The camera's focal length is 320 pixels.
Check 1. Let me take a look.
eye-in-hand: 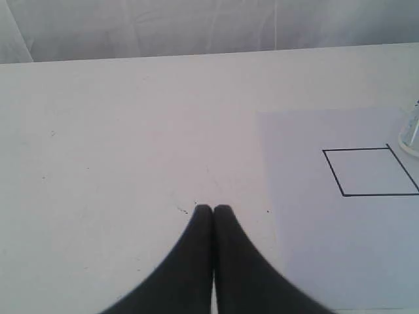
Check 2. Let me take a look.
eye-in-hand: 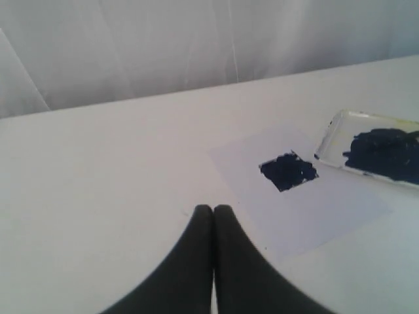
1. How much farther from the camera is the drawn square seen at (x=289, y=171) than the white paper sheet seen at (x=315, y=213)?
84mm
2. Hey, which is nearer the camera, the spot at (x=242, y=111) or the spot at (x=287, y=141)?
the spot at (x=287, y=141)
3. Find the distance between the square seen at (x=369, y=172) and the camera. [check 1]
364mm
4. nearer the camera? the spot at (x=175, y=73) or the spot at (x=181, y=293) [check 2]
the spot at (x=181, y=293)
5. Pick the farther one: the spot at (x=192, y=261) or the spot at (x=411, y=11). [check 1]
the spot at (x=411, y=11)
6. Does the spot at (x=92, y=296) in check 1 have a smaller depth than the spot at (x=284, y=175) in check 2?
yes
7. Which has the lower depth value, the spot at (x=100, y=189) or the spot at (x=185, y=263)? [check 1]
the spot at (x=185, y=263)
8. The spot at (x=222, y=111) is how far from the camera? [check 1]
493mm
